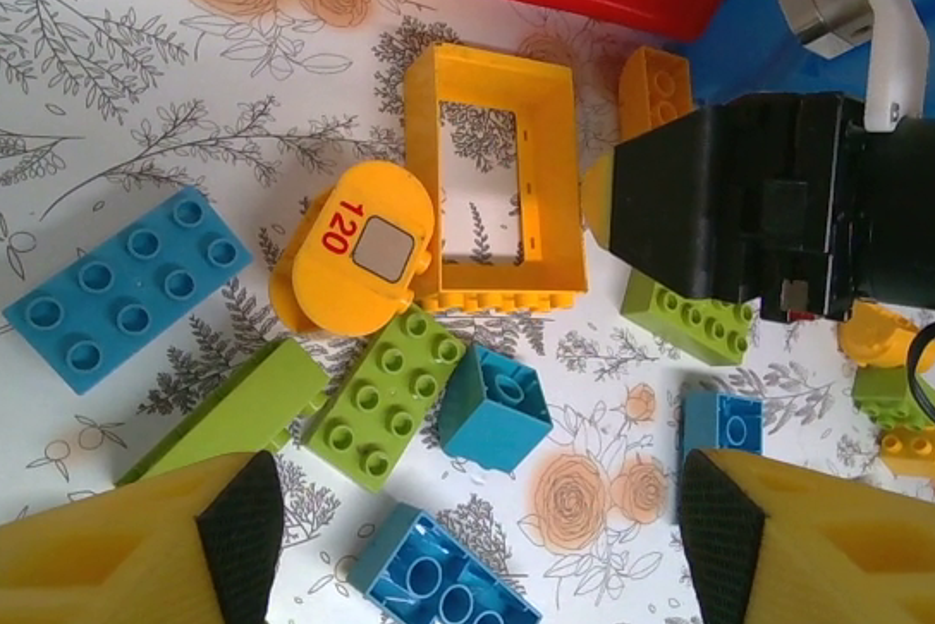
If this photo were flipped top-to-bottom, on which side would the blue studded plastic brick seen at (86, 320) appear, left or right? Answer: left
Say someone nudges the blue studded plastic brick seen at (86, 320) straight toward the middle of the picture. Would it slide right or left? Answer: right
